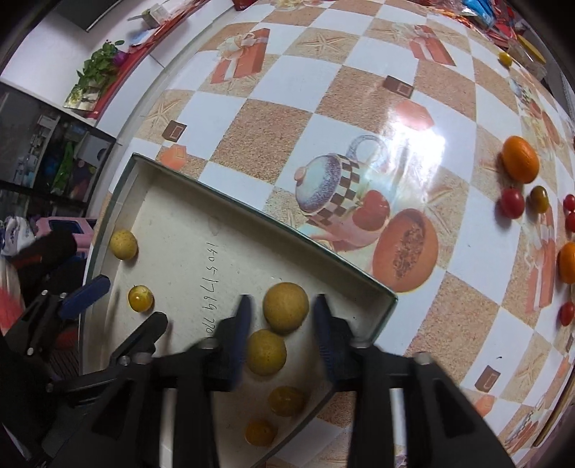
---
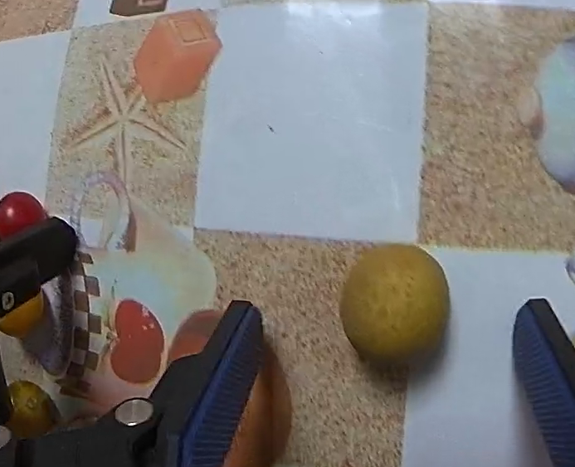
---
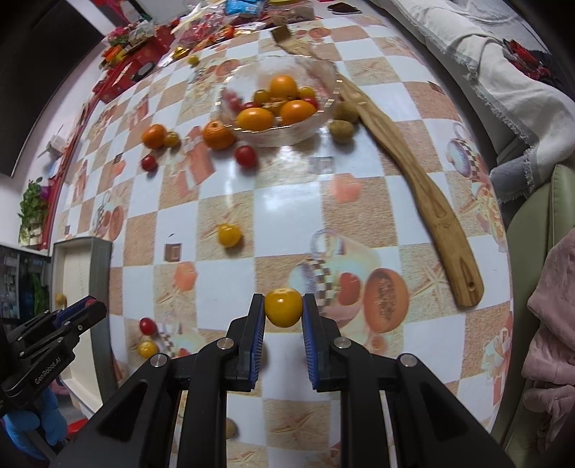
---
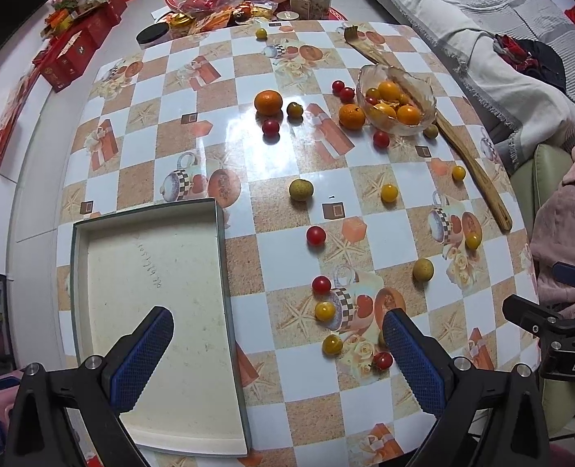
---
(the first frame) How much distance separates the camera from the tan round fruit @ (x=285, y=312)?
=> Around 4.3 inches.
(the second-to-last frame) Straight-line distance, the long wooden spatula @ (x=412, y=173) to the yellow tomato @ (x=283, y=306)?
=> Roughly 6.4 inches.
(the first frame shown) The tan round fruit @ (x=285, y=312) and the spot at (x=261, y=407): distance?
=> approx 3.4 inches
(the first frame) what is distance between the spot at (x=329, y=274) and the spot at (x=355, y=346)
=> Roughly 2.3 inches.
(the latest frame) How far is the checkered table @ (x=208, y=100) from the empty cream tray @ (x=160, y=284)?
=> Roughly 10.9 inches in a straight line.
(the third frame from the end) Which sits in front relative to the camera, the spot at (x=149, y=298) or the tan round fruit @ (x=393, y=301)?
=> The tan round fruit @ (x=393, y=301) sits closer.
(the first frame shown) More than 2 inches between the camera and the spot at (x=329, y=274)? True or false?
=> true
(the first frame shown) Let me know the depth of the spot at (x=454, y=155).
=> The depth is 4.5 inches.
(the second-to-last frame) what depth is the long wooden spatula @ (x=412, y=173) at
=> Looks like 6.5 inches.
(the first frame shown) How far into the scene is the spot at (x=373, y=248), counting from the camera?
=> Its depth is about 5.0 inches.
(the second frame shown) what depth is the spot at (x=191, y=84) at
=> Roughly 5.8 inches.
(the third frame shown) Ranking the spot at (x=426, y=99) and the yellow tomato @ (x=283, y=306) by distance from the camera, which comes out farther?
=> The spot at (x=426, y=99) is the farther one.
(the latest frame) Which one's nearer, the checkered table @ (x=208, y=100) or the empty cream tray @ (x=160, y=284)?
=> The empty cream tray sits closer.
